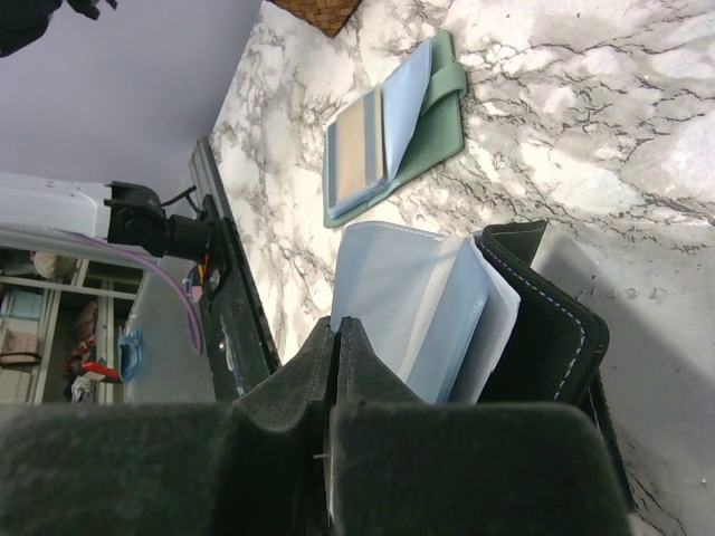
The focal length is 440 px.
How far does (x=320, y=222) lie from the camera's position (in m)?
0.426

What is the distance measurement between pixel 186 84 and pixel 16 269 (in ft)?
7.195

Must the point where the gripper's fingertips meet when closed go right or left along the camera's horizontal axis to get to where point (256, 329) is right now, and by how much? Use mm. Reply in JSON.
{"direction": "left", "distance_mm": 113}

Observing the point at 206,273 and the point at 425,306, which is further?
the point at 206,273

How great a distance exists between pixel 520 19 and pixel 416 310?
0.217 meters

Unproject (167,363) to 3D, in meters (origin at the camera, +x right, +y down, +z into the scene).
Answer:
(-0.337, 0.160, 0.756)

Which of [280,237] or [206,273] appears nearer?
[280,237]

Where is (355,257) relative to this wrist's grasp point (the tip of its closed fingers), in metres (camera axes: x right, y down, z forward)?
(0.004, -0.025, 0.026)

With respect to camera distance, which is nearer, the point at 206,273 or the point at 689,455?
the point at 689,455

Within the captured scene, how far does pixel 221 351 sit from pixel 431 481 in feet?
1.861

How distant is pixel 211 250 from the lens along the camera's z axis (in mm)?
642

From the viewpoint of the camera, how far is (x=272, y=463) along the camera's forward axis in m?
0.048

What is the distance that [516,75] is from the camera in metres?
0.266

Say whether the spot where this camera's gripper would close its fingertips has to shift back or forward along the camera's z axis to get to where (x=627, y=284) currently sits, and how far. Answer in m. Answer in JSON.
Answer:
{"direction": "forward", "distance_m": 0.048}

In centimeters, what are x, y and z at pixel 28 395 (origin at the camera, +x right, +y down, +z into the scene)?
(-158.5, 59.4, 206.0)

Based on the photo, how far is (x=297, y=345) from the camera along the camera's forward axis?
0.419m

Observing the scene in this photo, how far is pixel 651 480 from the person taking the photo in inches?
6.94

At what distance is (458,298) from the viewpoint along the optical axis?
15.5 centimetres

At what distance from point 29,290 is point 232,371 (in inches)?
101.81

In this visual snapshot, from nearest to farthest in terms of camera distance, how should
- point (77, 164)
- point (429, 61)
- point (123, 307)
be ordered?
point (429, 61), point (77, 164), point (123, 307)

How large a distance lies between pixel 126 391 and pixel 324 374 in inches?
41.22

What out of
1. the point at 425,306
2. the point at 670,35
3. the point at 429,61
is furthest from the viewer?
the point at 429,61

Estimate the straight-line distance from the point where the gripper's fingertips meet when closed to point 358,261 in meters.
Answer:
0.035

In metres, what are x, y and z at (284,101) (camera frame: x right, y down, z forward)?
(-0.097, -0.215, 0.551)

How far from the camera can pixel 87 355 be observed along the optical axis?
2.501 metres

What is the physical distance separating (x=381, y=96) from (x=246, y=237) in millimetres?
286

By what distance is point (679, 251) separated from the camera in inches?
7.18
